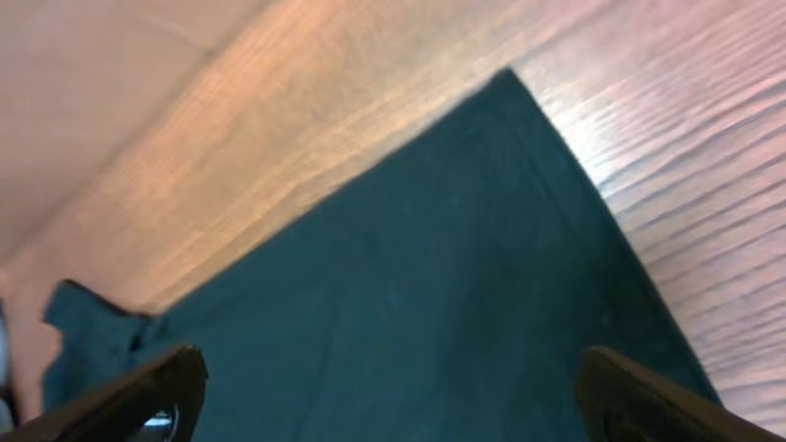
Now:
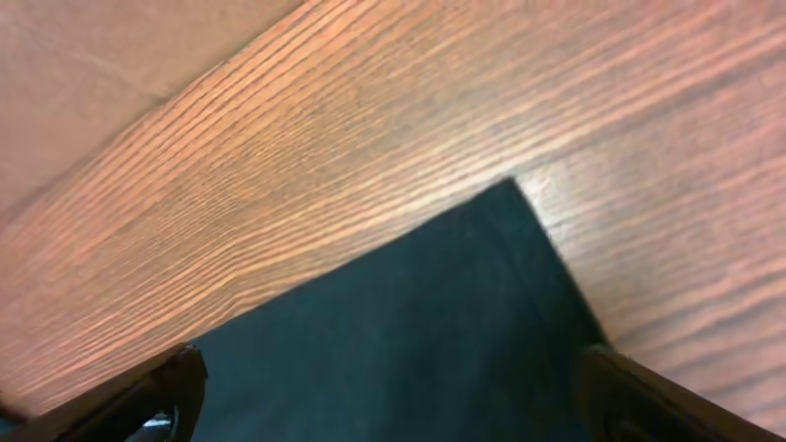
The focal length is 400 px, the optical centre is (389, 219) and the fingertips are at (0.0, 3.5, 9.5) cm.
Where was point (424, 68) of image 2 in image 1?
out of view
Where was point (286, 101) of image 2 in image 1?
[320, 37]
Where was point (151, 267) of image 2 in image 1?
[224, 191]
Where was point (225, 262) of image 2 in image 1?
[286, 176]
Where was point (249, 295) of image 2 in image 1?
[308, 198]
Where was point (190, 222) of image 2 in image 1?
[252, 150]
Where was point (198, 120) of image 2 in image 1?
[249, 66]
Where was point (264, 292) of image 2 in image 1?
[320, 194]
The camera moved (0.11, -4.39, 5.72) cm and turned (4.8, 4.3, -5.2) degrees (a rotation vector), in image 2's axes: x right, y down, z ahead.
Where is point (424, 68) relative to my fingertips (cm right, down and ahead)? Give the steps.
In image 1: out of view, so can't triangulate
Depth ≈ 22.9 cm
Right of the camera = (x − centre x) × depth ÷ focal length = (424 − 389) × 22.9 ÷ 400 = 2.0 cm
Down from the camera = (y − centre y) × depth ÷ focal length = (68 − 219) × 22.9 ÷ 400 = -8.6 cm
Offset = (right, down, depth) − fingertips = (2.0, -8.6, 22.9) − (0.0, 3.5, 9.5) = (2.0, -12.1, 13.4) cm
If I closed now, would that point be between the fingertips? no
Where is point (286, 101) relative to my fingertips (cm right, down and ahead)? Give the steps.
In image 1: (320, 37)
Lens distortion: small
Without the rotation = (320, 37) rotated by (-4.8, -4.3, 5.2) degrees = (307, 67)
Shift in y = 67 − 101 = -34 px
Pixels from centre = 67 − 219 = -152 px
Depth = (focal length × move down − pixels from centre × move ahead) ÷ shift = (400 × (-4.39) − (-152) × 5.72) ÷ (-34) = (-1756 − (-869.44)) ÷ (-34) = -886.56 ÷ (-34) = 26.1 cm
Right of the camera = (x − centre x) × depth ÷ focal length = (286 − 389) × 26.1 ÷ 400 = -6.7 cm
Down from the camera = (y − centre y) × depth ÷ focal length = (101 − 219) × 26.1 ÷ 400 = -7.7 cm
Offset = (right, down, depth) − fingertips = (-6.7, -7.7, 26.1) − (0.0, 3.5, 9.5) = (-6.7, -11.2, 16.6) cm
If I closed now, would that point be between the fingertips? no
